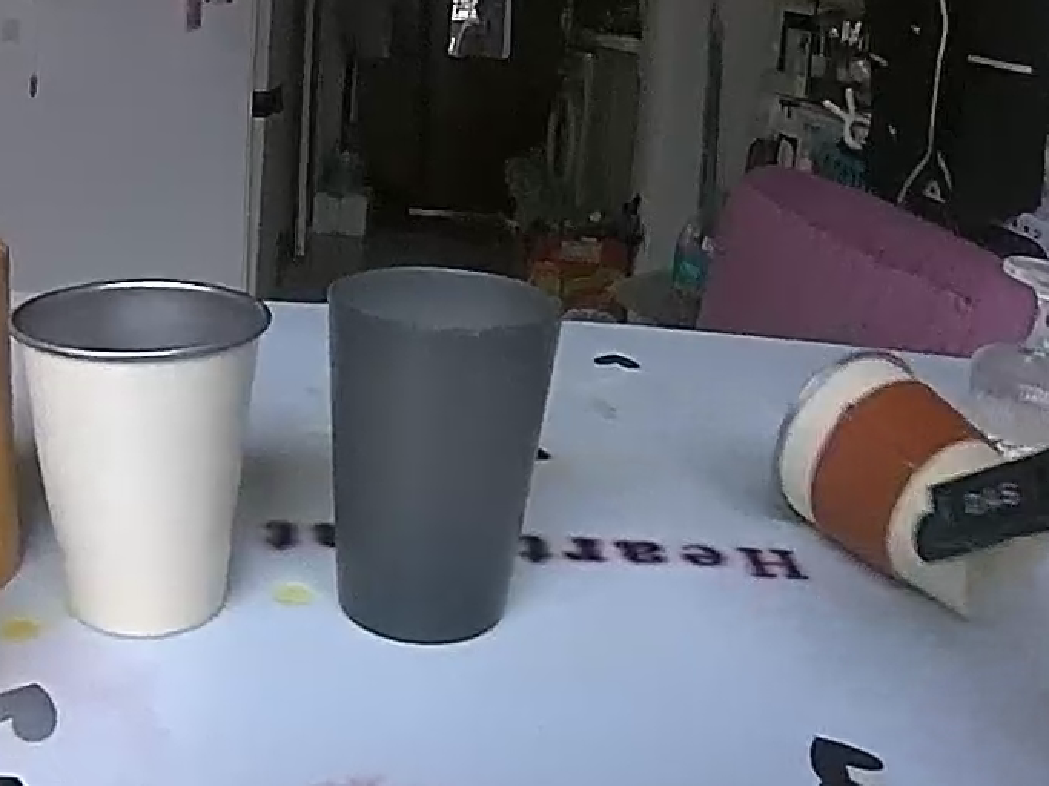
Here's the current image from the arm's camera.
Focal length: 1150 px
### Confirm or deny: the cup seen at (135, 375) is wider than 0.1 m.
no

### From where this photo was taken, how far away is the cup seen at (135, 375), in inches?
The distance between the lens and the cup seen at (135, 375) is 12.6 in.

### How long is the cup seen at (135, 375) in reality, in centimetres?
Judging from the image, the cup seen at (135, 375) is about 12.1 cm long.

